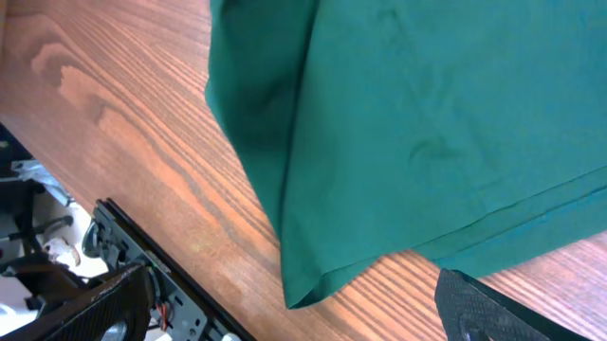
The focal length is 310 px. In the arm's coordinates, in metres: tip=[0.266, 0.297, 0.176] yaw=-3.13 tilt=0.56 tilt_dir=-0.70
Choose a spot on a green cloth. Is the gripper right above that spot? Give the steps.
Green cloth: at (410, 112)
Where the gripper would land: (393, 198)
Error right in the picture ≈ 0.013 m
Error up in the picture ≈ 0.069 m
Picture right, in the arm's axes = (cos(yaw), sin(yaw)) = (cos(-3.13), sin(-3.13)) = (-1.000, -0.012)
Picture up, in the arm's axes = (-sin(yaw), cos(yaw)) = (0.012, -1.000)
Move = error right * picture right + error up * picture up = 0.013 * (-1.000, -0.012) + 0.069 * (0.012, -1.000) = (-0.012, -0.069) m
New position = tip + move = (0.266, 0.297) + (-0.012, -0.069) = (0.254, 0.228) m
Length of the move = sqrt((-0.012)^2 + (-0.069)^2) = 0.070 m
Lined up (within 0.02 m)? 0.070 >= 0.02, so no
